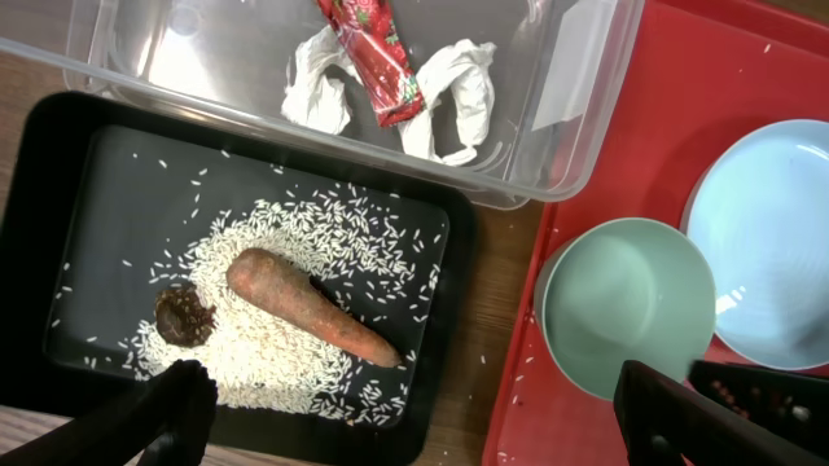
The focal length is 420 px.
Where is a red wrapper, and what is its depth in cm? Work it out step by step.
Pixel: (360, 21)
Opposite edges: (354, 64), (398, 41)
Size in pixels = sqrt((398 - 354)**2 + (64 - 41)**2) = 50 px
Physical size ~ 3.1 cm
Distance from the camera = focal length * physical size / size in pixels = 420 * 3.1 / 50 = 26.0 cm
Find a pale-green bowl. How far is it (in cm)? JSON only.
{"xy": [626, 297], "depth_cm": 31.3}
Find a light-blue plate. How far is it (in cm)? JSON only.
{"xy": [758, 218], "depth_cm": 32.3}
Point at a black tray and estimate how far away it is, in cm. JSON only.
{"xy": [75, 219], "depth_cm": 27.4}
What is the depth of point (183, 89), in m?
0.280
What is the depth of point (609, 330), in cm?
31.2
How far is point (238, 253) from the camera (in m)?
0.284
